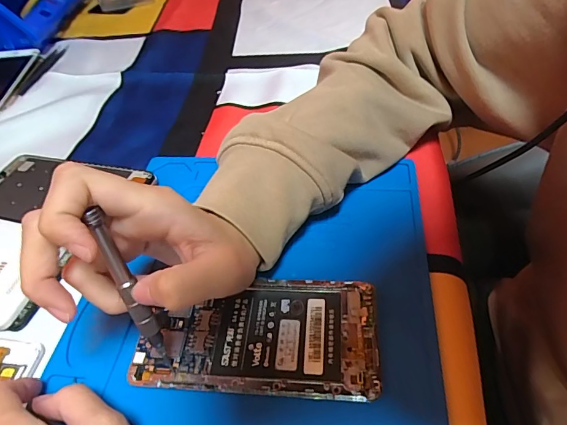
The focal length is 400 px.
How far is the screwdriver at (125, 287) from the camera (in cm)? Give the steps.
Edges: (88, 209), (169, 367)
True size across the view ≈ 8.8 cm
Size in pixels = √((169 − 88)² + (367 − 209)²) = 178 px
Distance = focal length × true size / size in pixels = 400 × 8.8 / 178 = 19.8 cm
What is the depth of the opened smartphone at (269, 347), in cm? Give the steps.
Edges: (137, 342), (379, 354)
True size across the view ≈ 14.4 cm
Size in pixels = √((379 − 137)² + (354 − 342)²) = 242 px
Distance = focal length × true size / size in pixels = 400 × 14.4 / 242 = 23.8 cm
